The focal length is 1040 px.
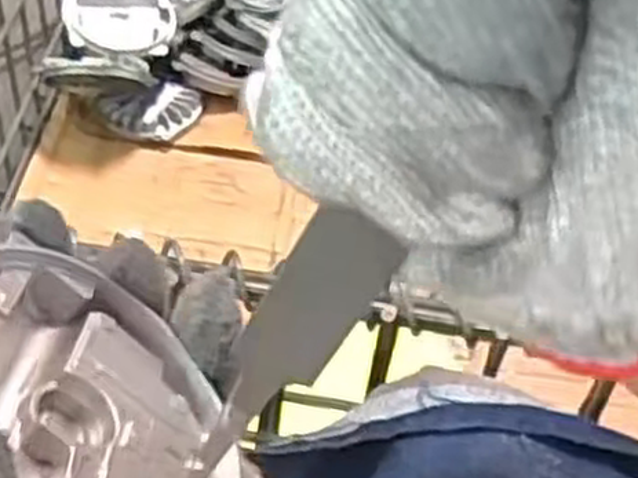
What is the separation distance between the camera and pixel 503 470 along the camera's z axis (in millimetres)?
405

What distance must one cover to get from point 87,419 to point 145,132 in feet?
2.497

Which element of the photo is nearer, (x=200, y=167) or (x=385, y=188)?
(x=385, y=188)

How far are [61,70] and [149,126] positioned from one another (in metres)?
0.104

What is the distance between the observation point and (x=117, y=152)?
102.0cm

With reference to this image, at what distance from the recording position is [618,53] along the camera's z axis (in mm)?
194

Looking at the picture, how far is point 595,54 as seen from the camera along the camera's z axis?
0.644 ft

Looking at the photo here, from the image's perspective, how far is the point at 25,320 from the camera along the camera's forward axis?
1.026 feet

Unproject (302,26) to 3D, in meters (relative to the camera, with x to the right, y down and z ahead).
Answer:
(-0.003, -0.040, 0.196)

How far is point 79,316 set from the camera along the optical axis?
0.317m

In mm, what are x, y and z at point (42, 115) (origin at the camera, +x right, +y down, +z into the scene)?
(-288, -130, 1057)

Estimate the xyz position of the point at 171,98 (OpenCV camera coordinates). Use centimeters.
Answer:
(-14.8, -14.1, 103.5)

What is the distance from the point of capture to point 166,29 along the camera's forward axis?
1.039m

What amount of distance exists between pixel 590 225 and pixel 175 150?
843 mm

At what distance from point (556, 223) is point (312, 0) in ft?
0.215

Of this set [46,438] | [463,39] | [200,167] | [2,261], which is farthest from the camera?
[200,167]

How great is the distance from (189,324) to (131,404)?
32 millimetres

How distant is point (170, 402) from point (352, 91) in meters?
0.144

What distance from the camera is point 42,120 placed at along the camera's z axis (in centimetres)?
105.6

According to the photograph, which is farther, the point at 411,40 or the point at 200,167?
the point at 200,167

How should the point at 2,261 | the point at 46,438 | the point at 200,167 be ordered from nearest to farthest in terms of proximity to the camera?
the point at 46,438 < the point at 2,261 < the point at 200,167

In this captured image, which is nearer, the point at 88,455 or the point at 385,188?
the point at 385,188

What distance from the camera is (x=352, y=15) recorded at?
0.193m
